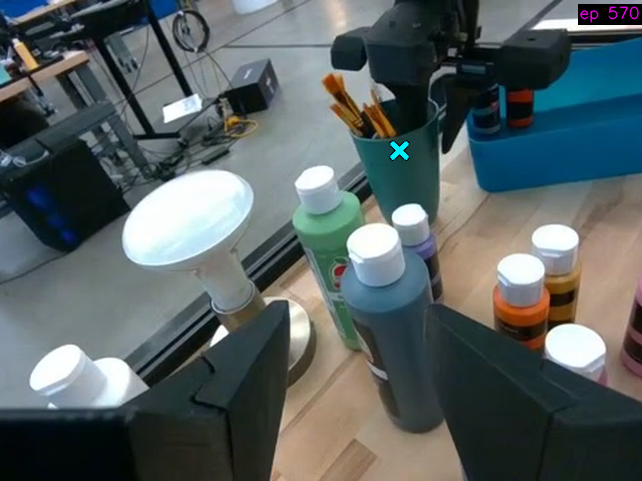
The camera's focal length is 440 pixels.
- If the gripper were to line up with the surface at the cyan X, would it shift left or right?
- right
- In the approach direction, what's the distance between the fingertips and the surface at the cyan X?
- 297 mm
